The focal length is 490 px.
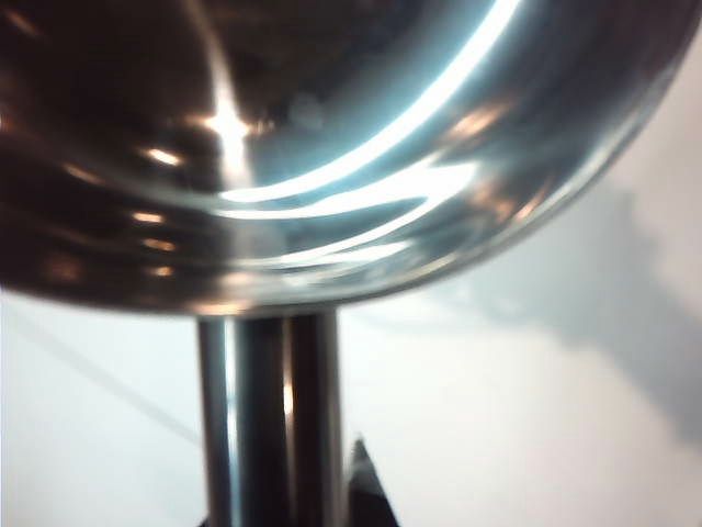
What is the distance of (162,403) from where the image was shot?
36.5cm

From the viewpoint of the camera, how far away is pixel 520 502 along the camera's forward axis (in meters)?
0.310

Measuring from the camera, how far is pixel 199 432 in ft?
1.179

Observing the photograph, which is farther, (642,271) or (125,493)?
(125,493)

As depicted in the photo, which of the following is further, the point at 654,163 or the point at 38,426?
the point at 38,426

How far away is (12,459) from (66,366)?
3.78 inches

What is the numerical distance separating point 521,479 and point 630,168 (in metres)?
0.200

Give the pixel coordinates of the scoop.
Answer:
(329, 154)

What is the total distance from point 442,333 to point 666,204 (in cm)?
15.2

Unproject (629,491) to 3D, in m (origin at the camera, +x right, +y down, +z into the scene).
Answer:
(0.161, 0.134, 0.296)

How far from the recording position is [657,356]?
0.293 m

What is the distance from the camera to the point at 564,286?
0.304 meters

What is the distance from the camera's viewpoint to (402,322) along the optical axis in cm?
32.5

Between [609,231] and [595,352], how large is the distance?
0.242ft

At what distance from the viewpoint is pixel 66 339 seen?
1.249 ft

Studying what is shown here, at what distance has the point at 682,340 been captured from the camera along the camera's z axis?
0.953ft

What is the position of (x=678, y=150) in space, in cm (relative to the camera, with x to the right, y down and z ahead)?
(18.7, -6.7, 29.1)

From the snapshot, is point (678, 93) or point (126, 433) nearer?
point (678, 93)
